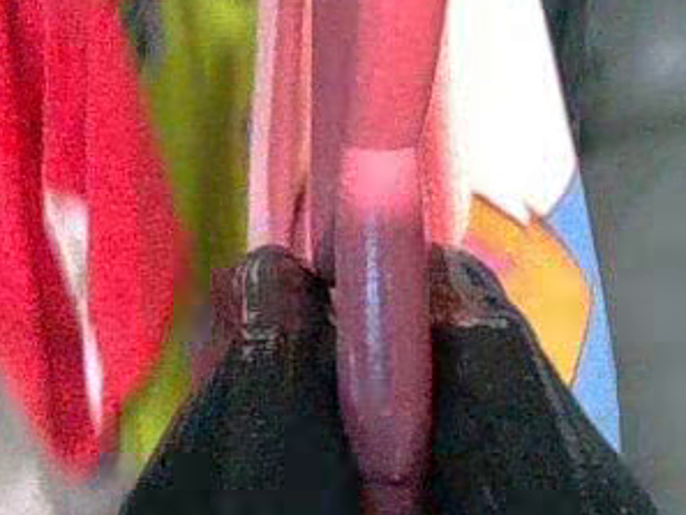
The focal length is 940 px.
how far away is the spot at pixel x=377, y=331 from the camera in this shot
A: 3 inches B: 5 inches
A
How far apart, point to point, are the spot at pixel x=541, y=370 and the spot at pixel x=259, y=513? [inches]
1 inch.
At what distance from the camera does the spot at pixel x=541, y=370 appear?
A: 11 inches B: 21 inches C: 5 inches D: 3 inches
D
